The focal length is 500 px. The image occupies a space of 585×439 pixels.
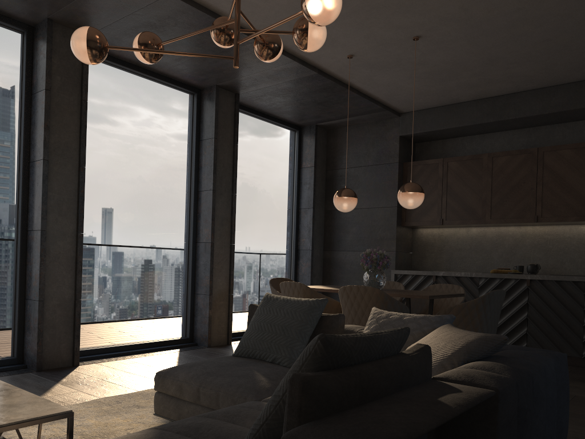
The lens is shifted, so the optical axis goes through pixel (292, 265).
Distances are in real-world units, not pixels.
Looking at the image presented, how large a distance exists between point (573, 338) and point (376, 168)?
323 centimetres

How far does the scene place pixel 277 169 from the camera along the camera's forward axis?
7088mm

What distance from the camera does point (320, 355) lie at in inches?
56.5

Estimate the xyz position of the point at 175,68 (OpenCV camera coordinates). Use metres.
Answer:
(-1.24, -2.08, 5.33)

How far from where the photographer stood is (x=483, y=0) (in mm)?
3878

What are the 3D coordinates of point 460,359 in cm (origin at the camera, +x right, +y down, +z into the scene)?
(73, 40, 219)

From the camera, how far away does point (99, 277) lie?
503 centimetres

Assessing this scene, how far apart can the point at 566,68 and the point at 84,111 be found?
472cm

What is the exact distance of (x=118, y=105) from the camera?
5147mm

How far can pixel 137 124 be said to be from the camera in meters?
5.32

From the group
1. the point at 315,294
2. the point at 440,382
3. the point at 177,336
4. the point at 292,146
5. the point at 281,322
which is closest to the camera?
the point at 440,382

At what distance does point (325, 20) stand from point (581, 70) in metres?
4.08

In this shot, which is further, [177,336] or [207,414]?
[177,336]

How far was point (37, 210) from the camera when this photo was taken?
433 cm

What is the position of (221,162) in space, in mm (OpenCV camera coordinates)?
(-831, -1212, 5898)

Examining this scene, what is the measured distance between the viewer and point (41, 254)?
4.29 metres

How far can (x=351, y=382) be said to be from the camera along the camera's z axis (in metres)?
1.42

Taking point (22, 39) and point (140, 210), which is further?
point (140, 210)

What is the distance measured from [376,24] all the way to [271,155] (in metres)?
2.90

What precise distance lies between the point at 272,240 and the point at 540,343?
140 inches

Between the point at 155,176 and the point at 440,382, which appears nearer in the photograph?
the point at 440,382

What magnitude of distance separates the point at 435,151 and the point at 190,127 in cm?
334

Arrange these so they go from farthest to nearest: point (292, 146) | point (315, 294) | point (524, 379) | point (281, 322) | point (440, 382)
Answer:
point (292, 146), point (315, 294), point (281, 322), point (524, 379), point (440, 382)
